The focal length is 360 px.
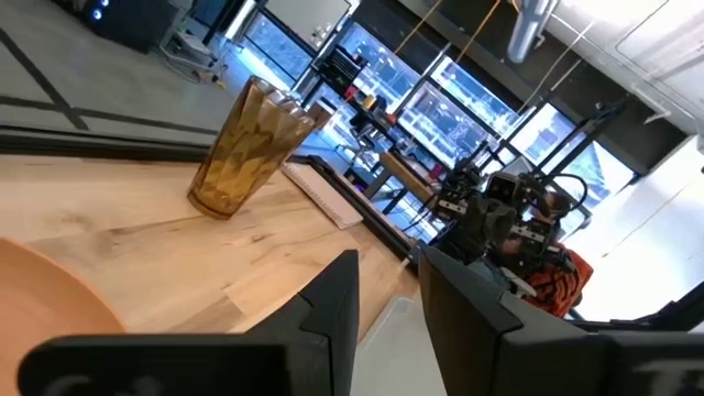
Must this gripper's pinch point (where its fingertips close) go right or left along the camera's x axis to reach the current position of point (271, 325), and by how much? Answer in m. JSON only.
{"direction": "left", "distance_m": 0.025}

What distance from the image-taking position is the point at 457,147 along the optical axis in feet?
14.230

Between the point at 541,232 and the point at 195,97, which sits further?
the point at 195,97

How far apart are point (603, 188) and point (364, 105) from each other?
310.4 centimetres

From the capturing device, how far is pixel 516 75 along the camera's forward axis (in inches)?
165.21

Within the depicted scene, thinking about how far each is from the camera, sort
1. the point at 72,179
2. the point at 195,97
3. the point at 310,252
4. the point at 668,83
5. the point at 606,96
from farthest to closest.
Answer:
the point at 606,96 > the point at 668,83 > the point at 195,97 > the point at 310,252 > the point at 72,179

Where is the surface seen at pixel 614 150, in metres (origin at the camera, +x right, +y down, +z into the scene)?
(3.112, -0.623, 4.237)

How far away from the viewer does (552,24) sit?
157.51 inches

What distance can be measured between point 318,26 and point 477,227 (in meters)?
4.441

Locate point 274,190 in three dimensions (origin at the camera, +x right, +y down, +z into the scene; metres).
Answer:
(-0.136, -0.019, 0.598)

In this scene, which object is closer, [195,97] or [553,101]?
[195,97]

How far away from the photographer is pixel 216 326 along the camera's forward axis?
0.300 metres

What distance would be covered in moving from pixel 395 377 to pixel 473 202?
298 millimetres

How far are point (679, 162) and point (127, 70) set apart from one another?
5.648 meters

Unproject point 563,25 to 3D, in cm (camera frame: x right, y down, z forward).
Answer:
(231.4, -195.7, 391.5)

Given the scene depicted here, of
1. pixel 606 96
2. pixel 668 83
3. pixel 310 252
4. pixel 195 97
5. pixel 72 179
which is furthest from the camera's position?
pixel 606 96

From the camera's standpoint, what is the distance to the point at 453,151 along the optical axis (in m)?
4.354

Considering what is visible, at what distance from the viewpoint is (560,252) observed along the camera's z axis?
0.567 metres

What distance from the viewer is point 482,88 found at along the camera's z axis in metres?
4.246

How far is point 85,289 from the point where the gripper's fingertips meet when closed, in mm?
204

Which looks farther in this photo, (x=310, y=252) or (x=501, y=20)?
(x=501, y=20)

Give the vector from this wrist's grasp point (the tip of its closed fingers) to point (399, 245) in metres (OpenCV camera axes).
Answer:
(0.087, 0.077, 0.671)

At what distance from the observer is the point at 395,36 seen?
4306mm

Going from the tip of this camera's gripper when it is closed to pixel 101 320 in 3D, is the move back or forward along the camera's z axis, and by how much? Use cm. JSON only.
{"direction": "forward", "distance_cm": 9.9}

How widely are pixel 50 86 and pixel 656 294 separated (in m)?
5.679

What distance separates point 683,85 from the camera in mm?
3501

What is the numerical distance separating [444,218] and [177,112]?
2662mm
